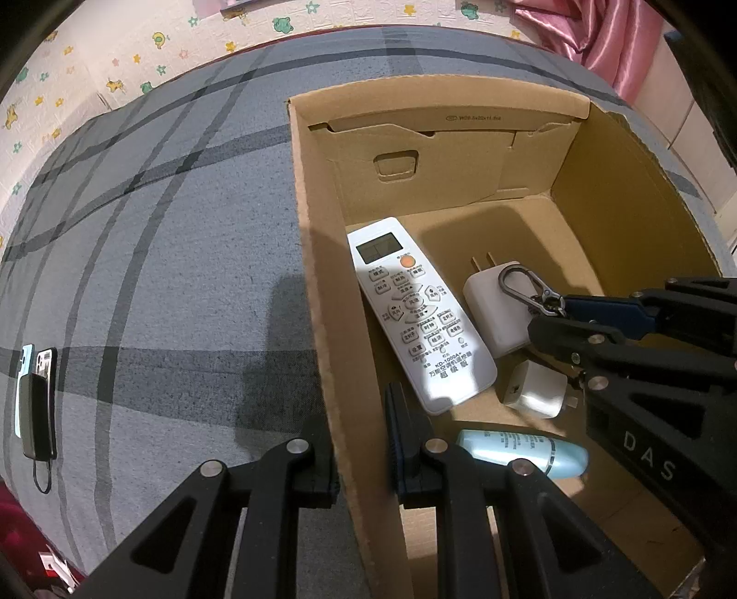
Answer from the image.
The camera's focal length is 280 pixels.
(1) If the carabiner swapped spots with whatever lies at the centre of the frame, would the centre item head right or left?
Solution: right
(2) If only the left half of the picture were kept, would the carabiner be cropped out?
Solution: yes
